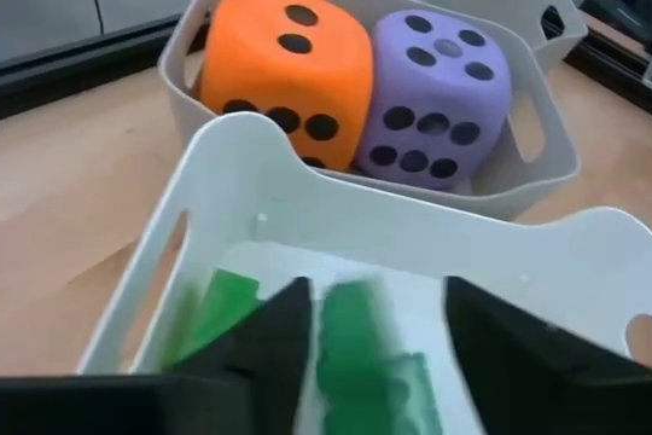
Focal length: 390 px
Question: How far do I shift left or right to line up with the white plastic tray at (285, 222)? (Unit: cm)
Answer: Seen from the wrist camera, the white plastic tray at (285, 222) is offset from the fingertips by 3.7 cm left.

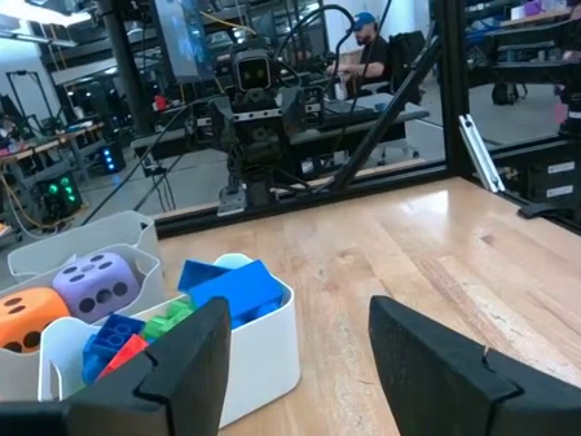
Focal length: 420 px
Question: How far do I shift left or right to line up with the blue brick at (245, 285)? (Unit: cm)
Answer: Seen from the wrist camera, the blue brick at (245, 285) is offset from the fingertips by 2.1 cm left.

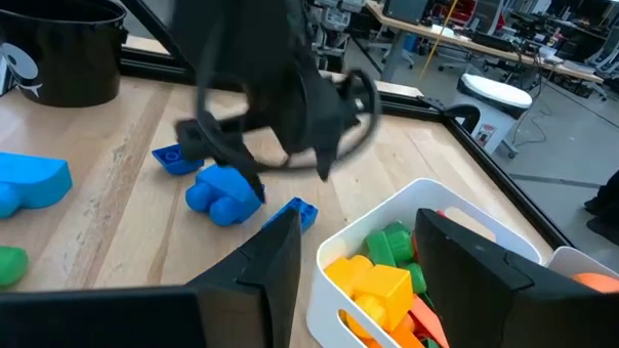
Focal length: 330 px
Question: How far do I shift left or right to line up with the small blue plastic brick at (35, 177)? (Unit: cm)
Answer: Seen from the wrist camera, the small blue plastic brick at (35, 177) is offset from the fingertips by 27.1 cm left.

